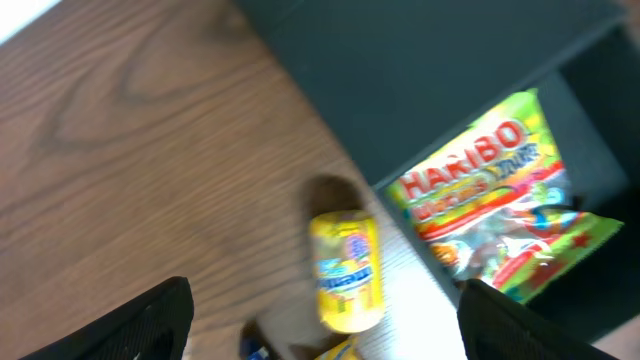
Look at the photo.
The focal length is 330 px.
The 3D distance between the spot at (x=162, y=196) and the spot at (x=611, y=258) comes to 401 mm.
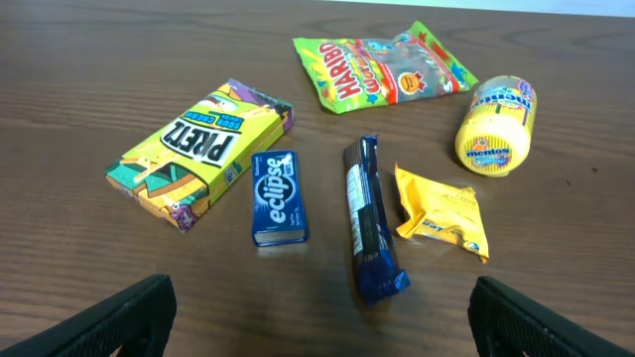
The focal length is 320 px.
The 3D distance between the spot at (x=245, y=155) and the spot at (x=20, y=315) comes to 181 mm.
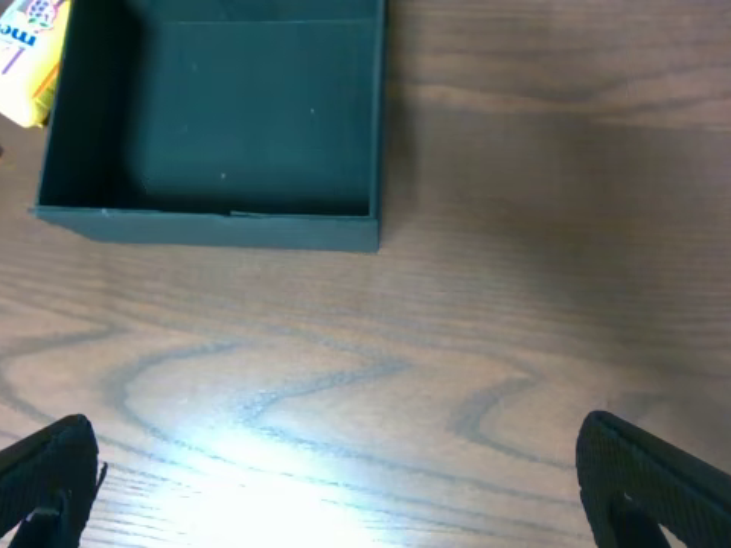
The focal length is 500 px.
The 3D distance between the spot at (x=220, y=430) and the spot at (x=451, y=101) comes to 280 mm.
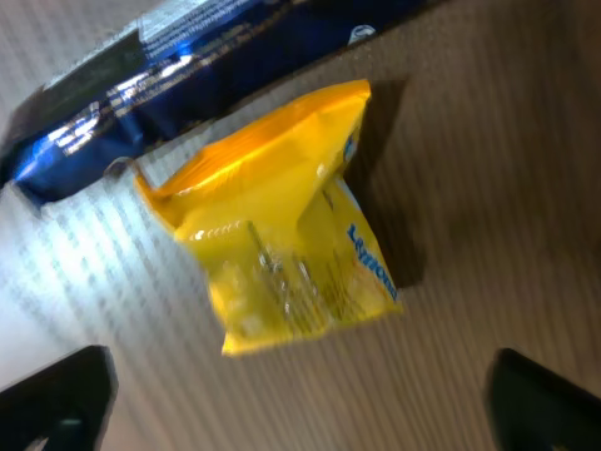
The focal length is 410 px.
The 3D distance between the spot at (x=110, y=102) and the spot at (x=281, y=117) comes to 41 mm.
